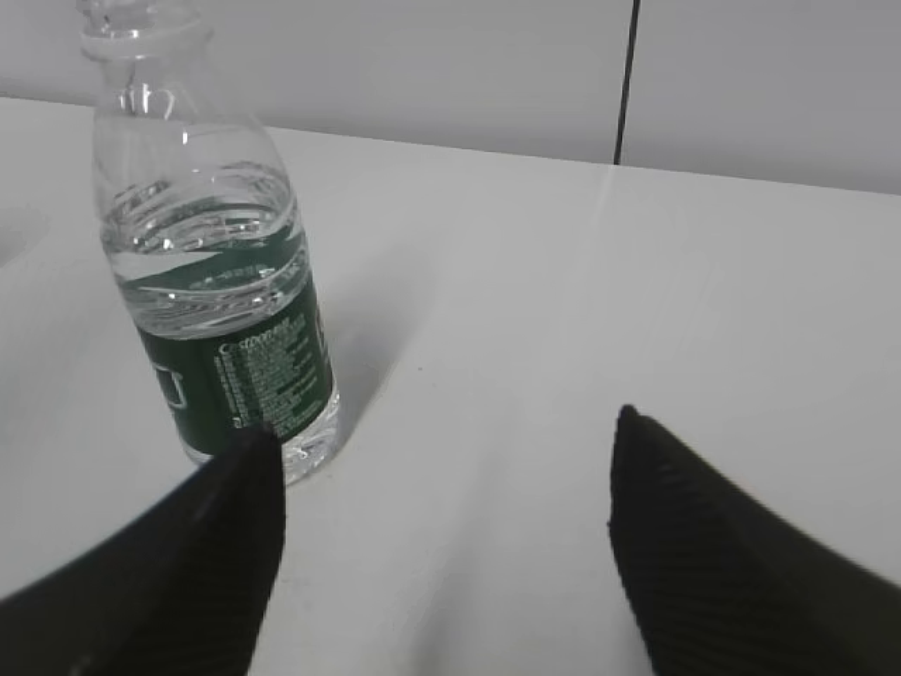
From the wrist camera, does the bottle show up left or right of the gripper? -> Left.
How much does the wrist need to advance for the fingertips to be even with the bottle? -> 0.089 m.
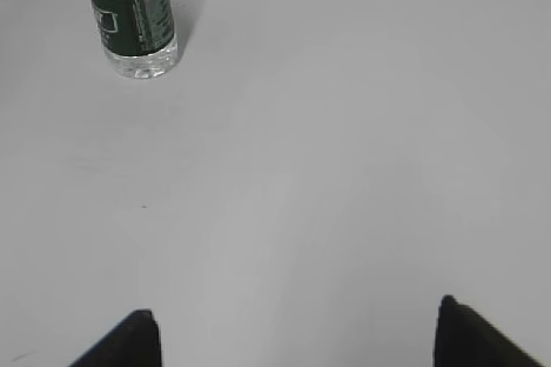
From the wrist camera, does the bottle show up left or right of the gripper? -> Left.
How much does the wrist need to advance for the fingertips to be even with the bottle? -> 0.338 m.
